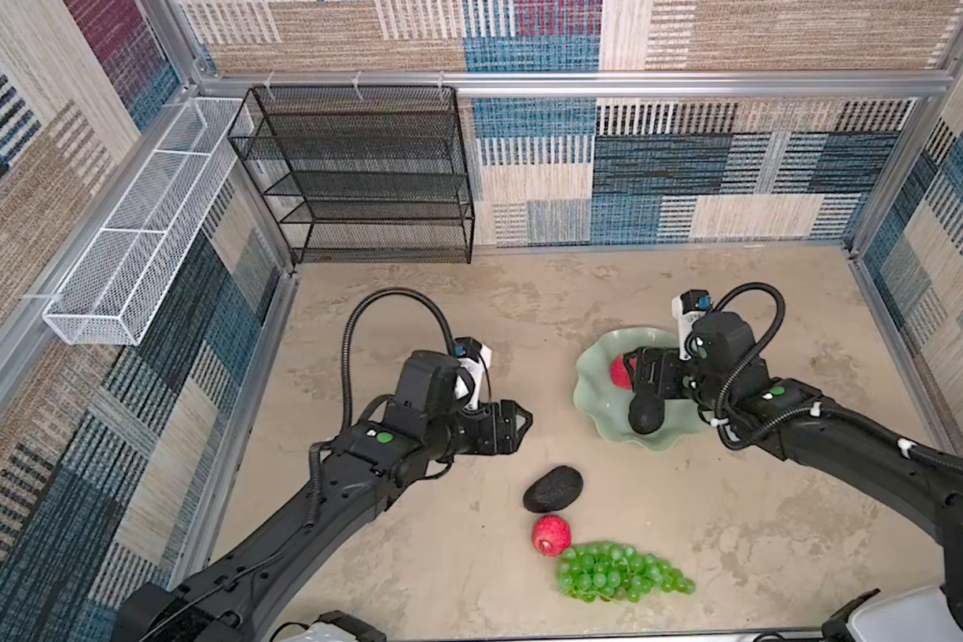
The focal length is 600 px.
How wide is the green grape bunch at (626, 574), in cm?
7.2
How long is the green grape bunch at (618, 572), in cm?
17.0
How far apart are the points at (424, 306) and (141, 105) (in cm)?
53.6
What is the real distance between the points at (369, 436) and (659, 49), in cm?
73.2
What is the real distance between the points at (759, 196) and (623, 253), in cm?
29.2
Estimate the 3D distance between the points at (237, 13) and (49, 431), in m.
0.621
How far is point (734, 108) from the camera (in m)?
1.037
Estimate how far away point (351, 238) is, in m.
1.242
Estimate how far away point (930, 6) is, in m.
0.900
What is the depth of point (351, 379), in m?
0.691
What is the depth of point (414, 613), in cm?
80.6
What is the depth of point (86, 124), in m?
0.745
